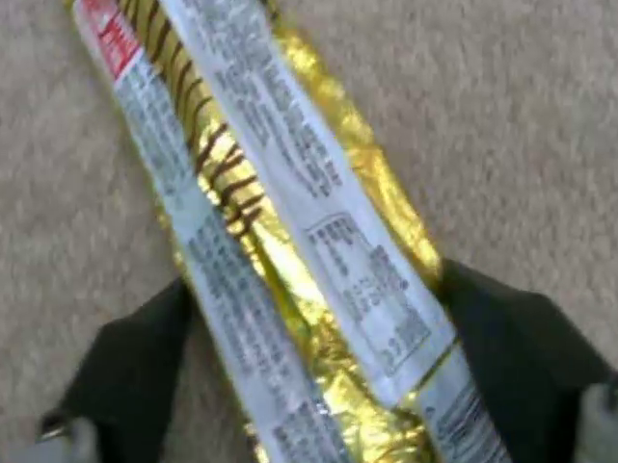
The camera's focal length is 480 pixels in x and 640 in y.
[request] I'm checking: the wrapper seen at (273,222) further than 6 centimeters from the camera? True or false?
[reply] True.
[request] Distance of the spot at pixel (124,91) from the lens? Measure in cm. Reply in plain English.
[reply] Measured from the camera, the spot at pixel (124,91) is 14.0 centimeters away.
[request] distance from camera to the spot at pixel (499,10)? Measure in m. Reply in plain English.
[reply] The estimated depth of the spot at pixel (499,10) from the camera is 0.174 meters.
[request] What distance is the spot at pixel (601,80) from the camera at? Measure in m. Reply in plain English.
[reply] Measured from the camera, the spot at pixel (601,80) is 0.166 meters away.
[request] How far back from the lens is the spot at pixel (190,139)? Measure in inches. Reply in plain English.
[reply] In camera coordinates, the spot at pixel (190,139) has a depth of 5.1 inches.
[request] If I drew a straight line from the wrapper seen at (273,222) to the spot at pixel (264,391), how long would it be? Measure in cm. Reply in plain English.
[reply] distance from the wrapper seen at (273,222) to the spot at pixel (264,391) is roughly 3.2 centimeters
